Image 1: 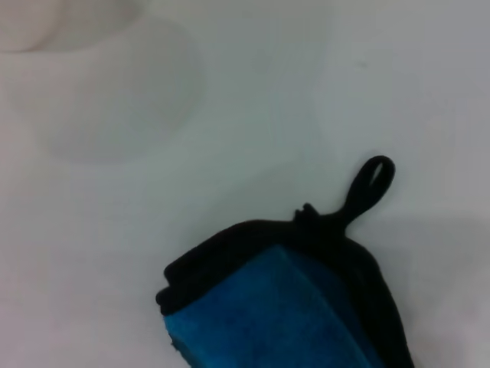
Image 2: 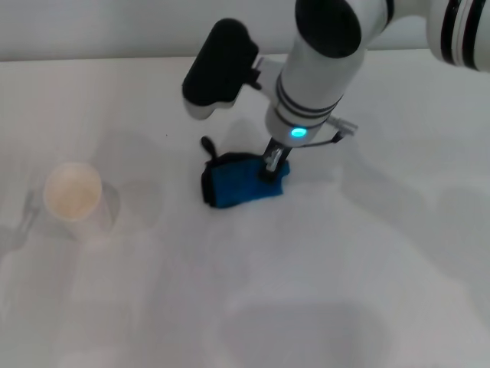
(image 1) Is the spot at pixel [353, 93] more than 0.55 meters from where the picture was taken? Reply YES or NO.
NO
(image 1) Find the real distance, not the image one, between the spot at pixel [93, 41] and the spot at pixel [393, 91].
0.148 meters
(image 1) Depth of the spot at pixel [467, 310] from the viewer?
0.224 meters
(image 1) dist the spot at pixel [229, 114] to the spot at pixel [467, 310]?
0.147 meters
